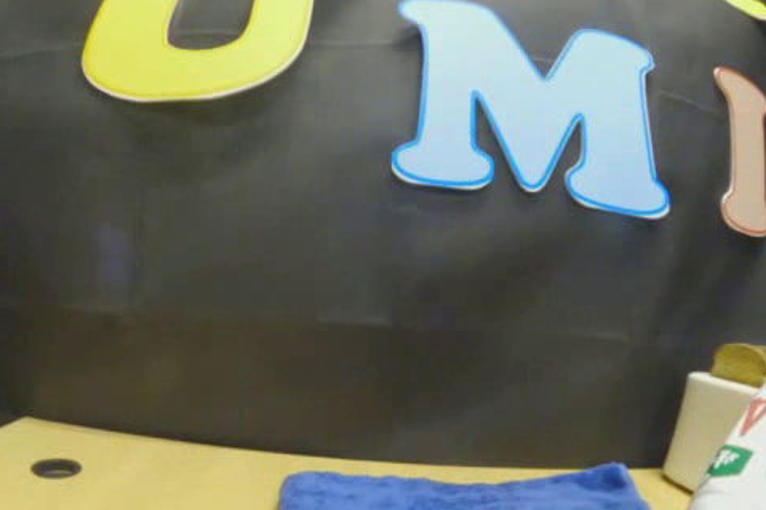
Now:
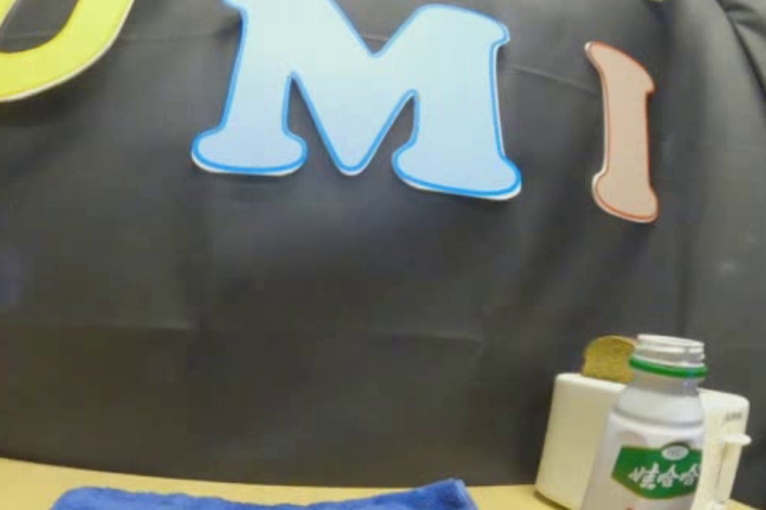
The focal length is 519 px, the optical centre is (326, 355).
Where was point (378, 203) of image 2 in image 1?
[552, 218]
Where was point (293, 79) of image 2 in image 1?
[476, 97]
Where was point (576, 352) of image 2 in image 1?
[706, 354]
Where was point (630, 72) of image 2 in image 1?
[751, 96]
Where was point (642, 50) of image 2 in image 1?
[756, 72]
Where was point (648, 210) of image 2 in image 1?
[764, 225]
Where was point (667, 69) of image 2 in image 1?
out of view
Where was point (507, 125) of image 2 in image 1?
[657, 149]
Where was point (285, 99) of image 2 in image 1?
[471, 117]
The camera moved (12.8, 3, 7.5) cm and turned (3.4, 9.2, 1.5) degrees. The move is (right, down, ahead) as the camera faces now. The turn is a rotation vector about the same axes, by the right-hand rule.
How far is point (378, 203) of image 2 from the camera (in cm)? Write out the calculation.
Same point in image 1: (552, 218)
Lens distortion: too large to triangulate
Depth by eye: about 58.5 cm
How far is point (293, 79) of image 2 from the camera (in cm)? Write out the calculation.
Same point in image 1: (476, 97)
Lens distortion: too large to triangulate
Depth by eye: about 55.3 cm
